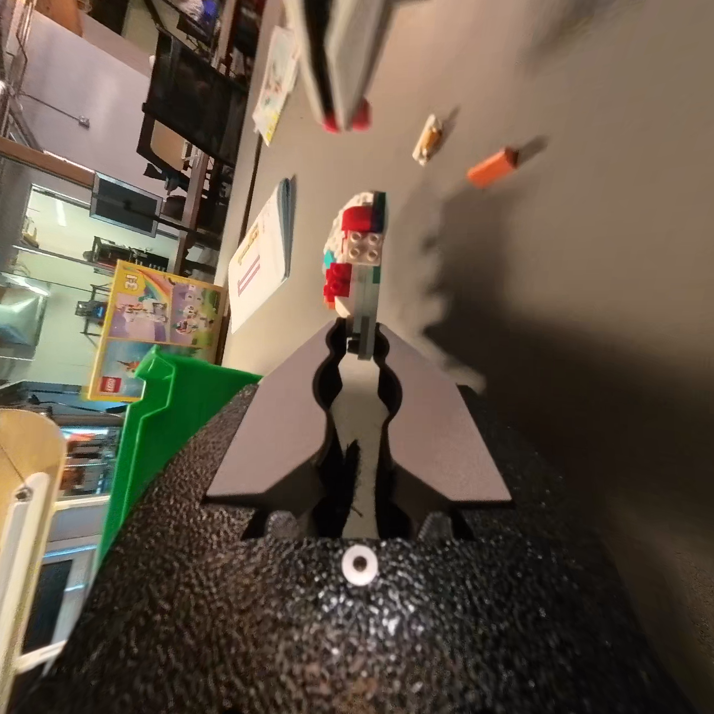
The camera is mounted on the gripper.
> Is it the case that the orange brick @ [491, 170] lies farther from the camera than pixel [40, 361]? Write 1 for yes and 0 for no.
0
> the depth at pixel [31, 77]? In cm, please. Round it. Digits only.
468
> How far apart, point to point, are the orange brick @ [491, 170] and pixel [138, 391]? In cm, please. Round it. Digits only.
48
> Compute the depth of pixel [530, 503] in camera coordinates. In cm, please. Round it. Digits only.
6
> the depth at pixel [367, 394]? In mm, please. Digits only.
174
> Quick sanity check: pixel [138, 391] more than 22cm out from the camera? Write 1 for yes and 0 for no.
1
